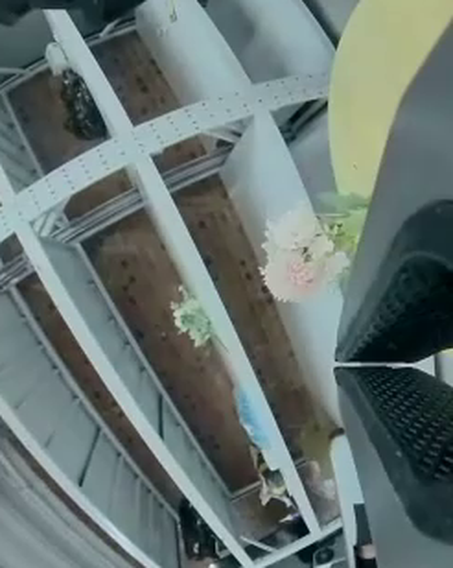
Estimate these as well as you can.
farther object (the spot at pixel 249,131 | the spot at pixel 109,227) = the spot at pixel 109,227
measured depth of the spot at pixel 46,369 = 1.19 m
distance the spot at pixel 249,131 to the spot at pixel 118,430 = 1.64 m
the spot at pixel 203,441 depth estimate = 1.56 m
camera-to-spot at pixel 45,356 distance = 1.25 m
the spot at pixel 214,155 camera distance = 1.44 m
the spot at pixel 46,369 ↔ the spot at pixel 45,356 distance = 0.09 m
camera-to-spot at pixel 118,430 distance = 1.42 m
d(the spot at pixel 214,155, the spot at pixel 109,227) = 0.65 m
